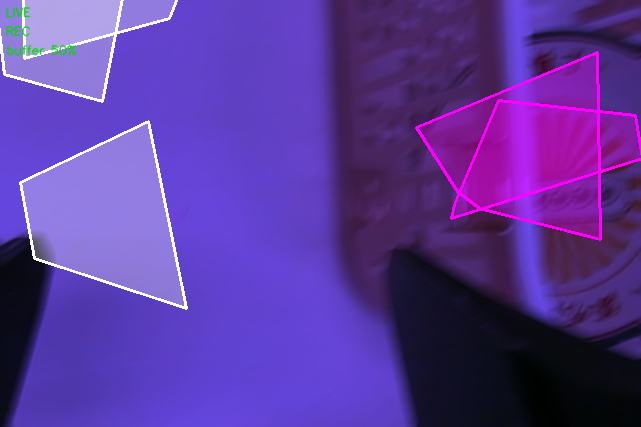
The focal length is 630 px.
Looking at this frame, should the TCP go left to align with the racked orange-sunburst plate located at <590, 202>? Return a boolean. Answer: False
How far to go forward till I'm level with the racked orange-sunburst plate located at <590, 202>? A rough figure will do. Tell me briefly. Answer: That'd be 152 millimetres.
